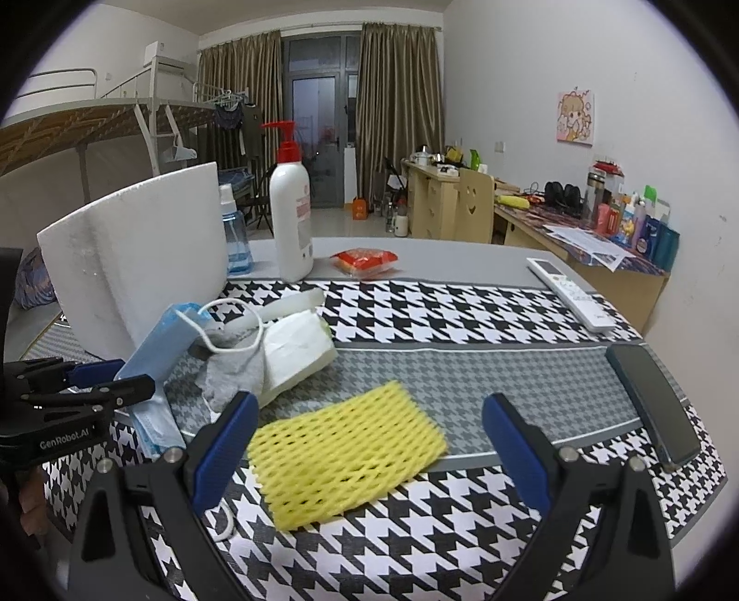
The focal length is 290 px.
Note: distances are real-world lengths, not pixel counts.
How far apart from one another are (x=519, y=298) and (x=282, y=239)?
0.297 meters

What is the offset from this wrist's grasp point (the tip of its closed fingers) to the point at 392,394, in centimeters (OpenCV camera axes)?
(1.4, 1.6, 5.5)

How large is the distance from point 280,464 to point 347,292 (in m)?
0.216

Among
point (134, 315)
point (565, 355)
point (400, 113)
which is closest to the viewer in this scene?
point (134, 315)

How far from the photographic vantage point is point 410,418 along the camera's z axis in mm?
167

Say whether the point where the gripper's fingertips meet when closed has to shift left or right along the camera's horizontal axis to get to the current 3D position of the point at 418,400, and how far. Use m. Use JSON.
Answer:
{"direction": "right", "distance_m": 0.034}

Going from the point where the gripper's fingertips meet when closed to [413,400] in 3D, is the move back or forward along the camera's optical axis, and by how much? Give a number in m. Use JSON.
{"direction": "forward", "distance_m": 0.068}

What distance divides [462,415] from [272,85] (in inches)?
159.52

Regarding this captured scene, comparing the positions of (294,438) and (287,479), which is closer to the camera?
(287,479)

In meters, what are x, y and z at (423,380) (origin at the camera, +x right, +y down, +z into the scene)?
(0.041, 0.050, 0.213)

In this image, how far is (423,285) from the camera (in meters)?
0.339

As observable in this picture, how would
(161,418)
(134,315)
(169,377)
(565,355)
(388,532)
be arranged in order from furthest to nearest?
1. (565,355)
2. (169,377)
3. (134,315)
4. (161,418)
5. (388,532)

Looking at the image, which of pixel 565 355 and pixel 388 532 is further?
pixel 565 355

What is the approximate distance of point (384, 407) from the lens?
6.92 inches

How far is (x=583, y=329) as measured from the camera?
0.268 meters

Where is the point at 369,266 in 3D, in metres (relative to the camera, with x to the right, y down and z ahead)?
(-0.001, -0.058, 0.337)

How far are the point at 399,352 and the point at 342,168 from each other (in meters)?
3.779

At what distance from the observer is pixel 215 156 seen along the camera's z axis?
3.016 m

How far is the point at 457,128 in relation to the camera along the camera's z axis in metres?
2.518

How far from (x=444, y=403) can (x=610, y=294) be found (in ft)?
2.322

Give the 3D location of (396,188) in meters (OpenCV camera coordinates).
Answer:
(0.285, -1.347, 2.804)

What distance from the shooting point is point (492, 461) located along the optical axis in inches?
5.97

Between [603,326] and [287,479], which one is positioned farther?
[603,326]

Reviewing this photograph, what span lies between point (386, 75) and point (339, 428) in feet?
12.771

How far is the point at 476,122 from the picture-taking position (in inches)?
79.49

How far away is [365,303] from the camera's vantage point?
0.305 m

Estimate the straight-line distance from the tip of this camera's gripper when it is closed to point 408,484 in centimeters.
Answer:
6.7
